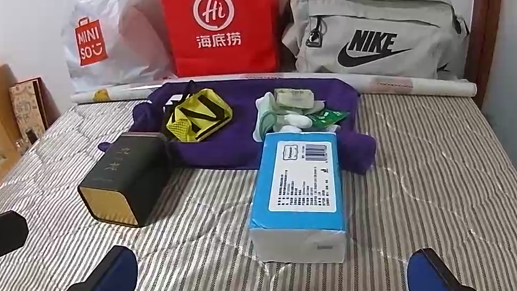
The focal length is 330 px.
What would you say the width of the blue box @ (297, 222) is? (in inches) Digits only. 3.4
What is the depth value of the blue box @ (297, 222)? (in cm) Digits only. 29.3
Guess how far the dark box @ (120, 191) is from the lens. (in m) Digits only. 0.342
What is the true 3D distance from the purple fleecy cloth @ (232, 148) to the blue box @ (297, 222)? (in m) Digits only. 0.176
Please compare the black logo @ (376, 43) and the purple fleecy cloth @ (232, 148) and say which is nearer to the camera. purple fleecy cloth
